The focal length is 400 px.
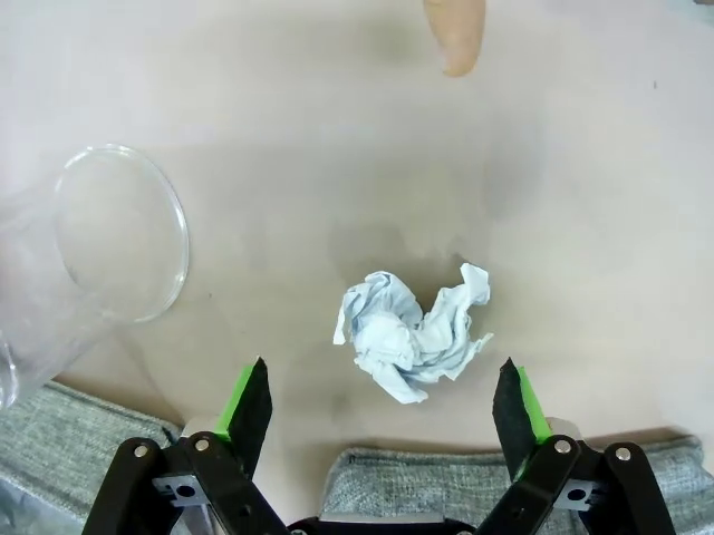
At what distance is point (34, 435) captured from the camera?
0.577ft

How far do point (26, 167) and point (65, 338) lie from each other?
0.09 m

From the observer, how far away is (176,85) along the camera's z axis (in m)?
0.14

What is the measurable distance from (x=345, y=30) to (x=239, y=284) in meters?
0.12

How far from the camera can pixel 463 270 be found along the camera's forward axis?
0.542 ft

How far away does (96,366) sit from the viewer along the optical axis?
17.7 cm

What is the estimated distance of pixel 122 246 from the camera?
16.2 centimetres

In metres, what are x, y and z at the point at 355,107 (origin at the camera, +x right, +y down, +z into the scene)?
(0.001, -0.068, 0.154)

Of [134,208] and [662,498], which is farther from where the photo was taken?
[134,208]

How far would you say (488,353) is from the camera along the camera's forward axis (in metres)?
0.19

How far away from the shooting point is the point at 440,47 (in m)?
0.15

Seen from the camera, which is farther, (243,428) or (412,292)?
(412,292)

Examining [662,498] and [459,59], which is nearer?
[662,498]

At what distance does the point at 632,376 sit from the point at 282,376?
0.671ft

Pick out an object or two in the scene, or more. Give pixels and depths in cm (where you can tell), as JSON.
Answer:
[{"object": "crumpled white tissue", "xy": [407, 339], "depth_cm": 15.1}, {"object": "clear plastic cup", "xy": [112, 239]}]

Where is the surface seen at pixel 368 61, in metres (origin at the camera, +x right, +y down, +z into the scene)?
(0.006, -0.087, 0.148)

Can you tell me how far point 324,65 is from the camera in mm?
148

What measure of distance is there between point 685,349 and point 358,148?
0.801 ft
